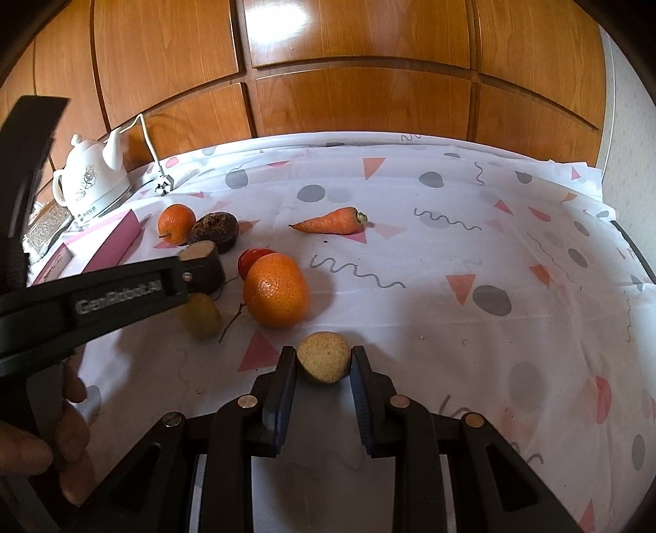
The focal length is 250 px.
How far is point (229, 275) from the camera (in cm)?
17.6
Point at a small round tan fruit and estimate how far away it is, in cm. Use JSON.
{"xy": [324, 356], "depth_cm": 10.7}
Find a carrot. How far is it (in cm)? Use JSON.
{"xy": [345, 221], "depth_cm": 19.3}
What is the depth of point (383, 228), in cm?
20.5
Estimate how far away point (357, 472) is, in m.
0.083
